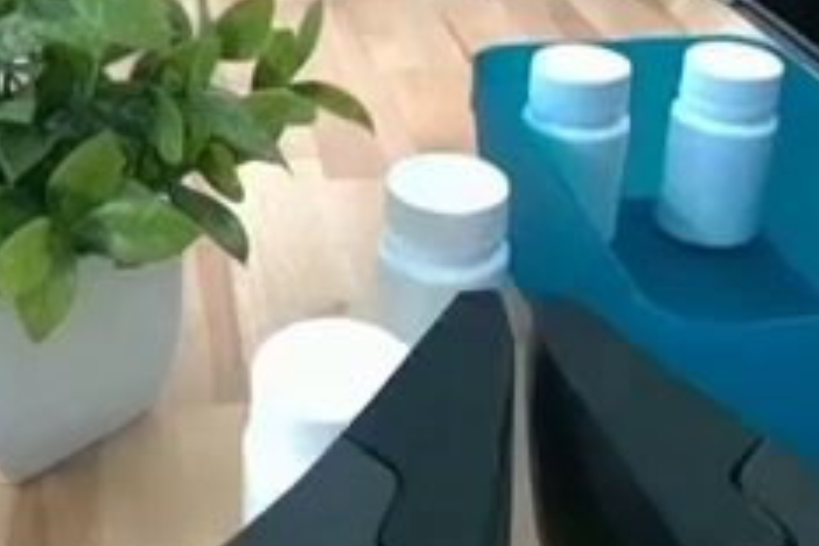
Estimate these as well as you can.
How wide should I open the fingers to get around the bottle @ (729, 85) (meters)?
0.037 m

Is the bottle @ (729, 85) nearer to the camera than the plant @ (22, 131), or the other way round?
the plant

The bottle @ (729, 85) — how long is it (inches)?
3.2 in

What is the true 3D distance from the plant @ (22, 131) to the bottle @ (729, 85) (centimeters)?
26.5 cm

